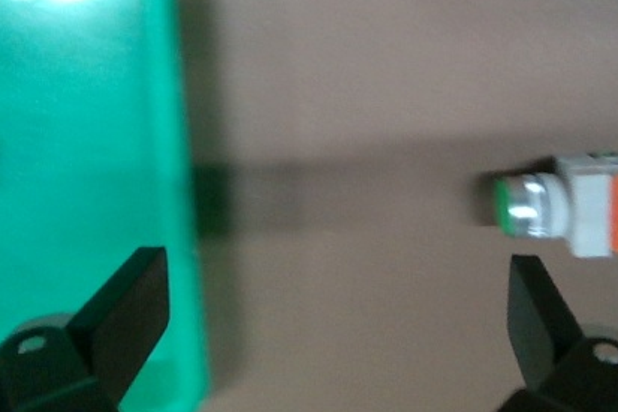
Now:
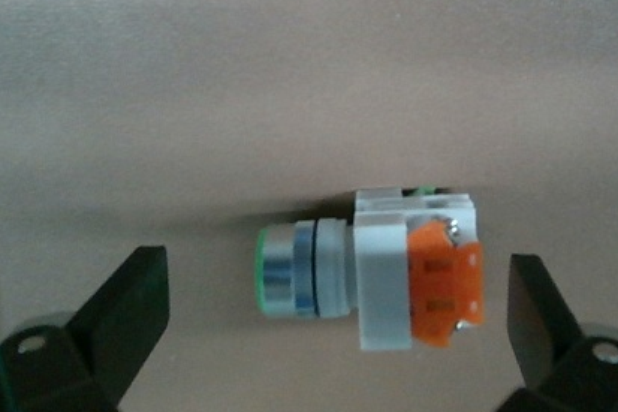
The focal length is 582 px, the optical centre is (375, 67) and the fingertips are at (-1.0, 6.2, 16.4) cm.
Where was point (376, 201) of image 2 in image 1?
[576, 161]
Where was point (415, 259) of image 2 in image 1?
[615, 196]
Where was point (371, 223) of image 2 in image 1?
[583, 174]
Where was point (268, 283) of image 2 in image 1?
[511, 215]
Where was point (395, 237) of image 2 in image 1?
[601, 182]
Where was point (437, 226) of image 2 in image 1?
out of view
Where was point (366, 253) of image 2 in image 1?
[582, 193]
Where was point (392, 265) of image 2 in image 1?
[600, 201]
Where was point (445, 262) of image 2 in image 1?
out of view
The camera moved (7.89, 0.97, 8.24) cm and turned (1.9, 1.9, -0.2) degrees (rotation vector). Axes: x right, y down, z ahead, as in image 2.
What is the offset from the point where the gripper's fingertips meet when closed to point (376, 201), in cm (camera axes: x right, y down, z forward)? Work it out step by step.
Same point in image 1: (576, 161)
Lens distortion: small
With the camera's turn undone = (576, 161) rotated by (-1.9, -1.9, 0.2) degrees = (555, 180)
Shift in x = 555 - 376 = 179 px
Pixels from centre = 555 - 375 = 180 px
Depth = (focal length * move right - pixels from centre * move ahead) / shift = (582 * 7.89 - 180 * 8.24) / 179 = (4591.98 - 1483.2) / 179 = 3108.78 / 179 = 17.4 cm
Right of the camera = (x - centre x) * depth / focal length = (376 - 375) * 17.4 / 582 = 0.0 cm
Down from the camera = (y - centre y) * depth / focal length = (201 - 67) * 17.4 / 582 = 4.0 cm
From the fingertips = (right, down, depth) - fingertips = (0.0, 4.0, 17.4) - (-1.0, 6.2, 16.4) = (1.0, -2.2, 1.0) cm
Would the fingertips close on that exact spot? no
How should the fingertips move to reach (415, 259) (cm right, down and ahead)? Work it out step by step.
Same point in image 1: (615, 196)
Lens distortion: small
With the camera's turn undone = (615, 196) rotated by (-1.9, -1.9, 0.2) degrees = (594, 215)
Shift in x = 594 - 415 = 179 px
Pixels from centre = 594 - 375 = 219 px
Depth = (focal length * move right - pixels from centre * move ahead) / shift = (582 * 7.89 - 219 * 8.24) / 179 = (4591.98 - 1804.56) / 179 = 2787.42 / 179 = 15.6 cm
Right of the camera = (x - centre x) * depth / focal length = (415 - 375) * 15.6 / 582 = 1.1 cm
Down from the camera = (y - centre y) * depth / focal length = (259 - 67) * 15.6 / 582 = 5.1 cm
From the fingertips = (right, down, depth) - fingertips = (1.1, 5.1, 15.6) - (-1.0, 6.2, 16.4) = (2.1, -1.1, -0.8) cm
Would the fingertips close on that exact spot? maybe
